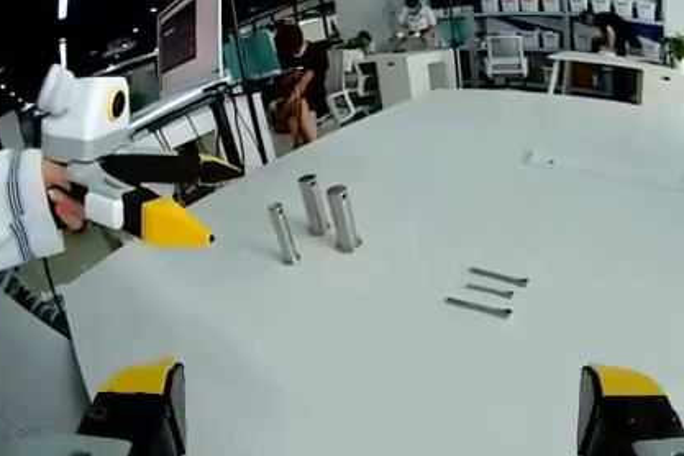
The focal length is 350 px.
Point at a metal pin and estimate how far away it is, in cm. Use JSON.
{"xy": [307, 184], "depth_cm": 35.6}
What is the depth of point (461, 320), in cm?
24.0
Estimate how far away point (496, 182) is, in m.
0.426
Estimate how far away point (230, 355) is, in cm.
24.0
